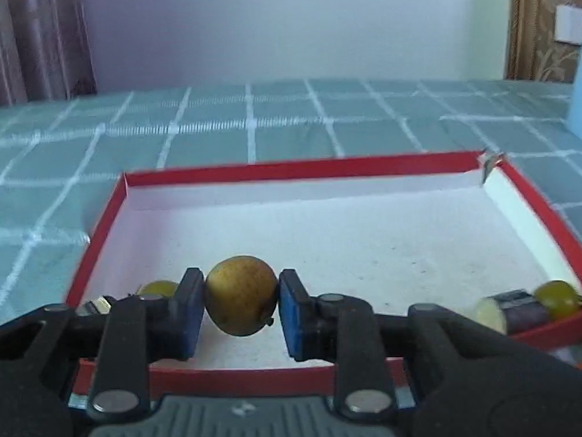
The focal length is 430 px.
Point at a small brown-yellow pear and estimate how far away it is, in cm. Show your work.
Pixel: (240, 295)
Edges: (240, 256), (240, 337)
Size in pixels = 337 − 256 = 81 px
Physical size ≈ 2.6 cm
Depth = focal length × physical size / size in pixels = 430 × 2.6 / 81 = 13.8 cm
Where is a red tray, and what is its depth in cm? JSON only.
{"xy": [301, 167], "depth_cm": 34.2}
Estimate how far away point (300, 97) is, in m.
0.58
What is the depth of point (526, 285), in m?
0.24
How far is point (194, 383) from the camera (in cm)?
17.7
